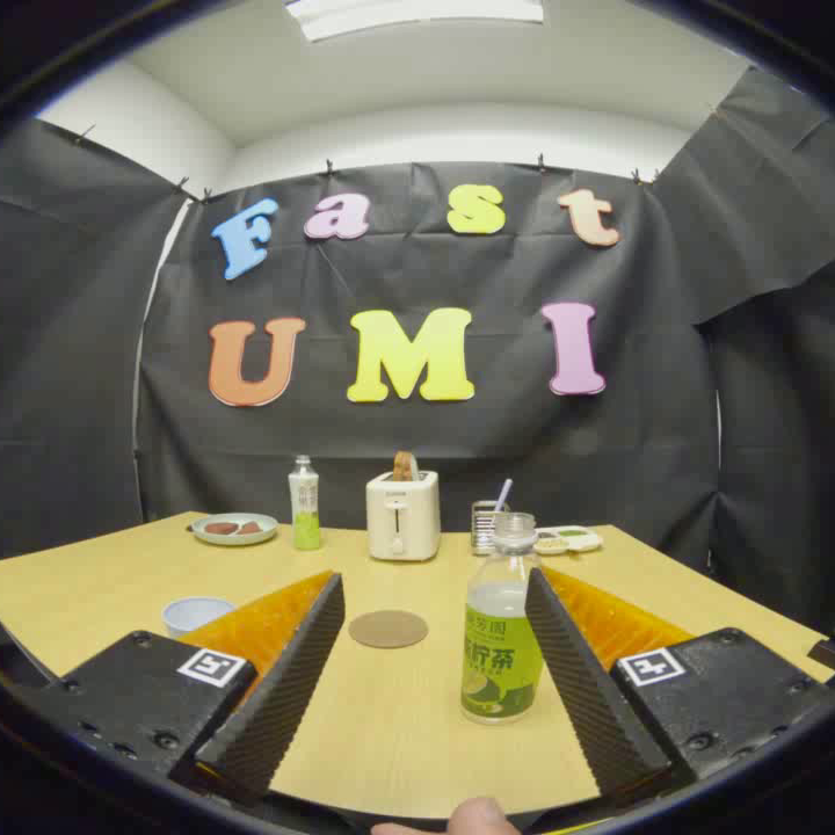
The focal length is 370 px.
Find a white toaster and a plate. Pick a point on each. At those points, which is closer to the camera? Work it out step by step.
White toaster: pixel (403, 515), depth ≈ 64.5 cm
Plate: pixel (234, 528), depth ≈ 72.0 cm
Comparison: 64.5 < 72.0
Answer: white toaster
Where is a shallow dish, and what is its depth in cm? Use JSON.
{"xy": [568, 538], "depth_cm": 69.3}
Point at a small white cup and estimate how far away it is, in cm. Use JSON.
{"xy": [196, 615], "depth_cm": 26.4}
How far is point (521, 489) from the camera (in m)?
0.920
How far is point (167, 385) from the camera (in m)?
0.940
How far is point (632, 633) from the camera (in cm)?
8.6
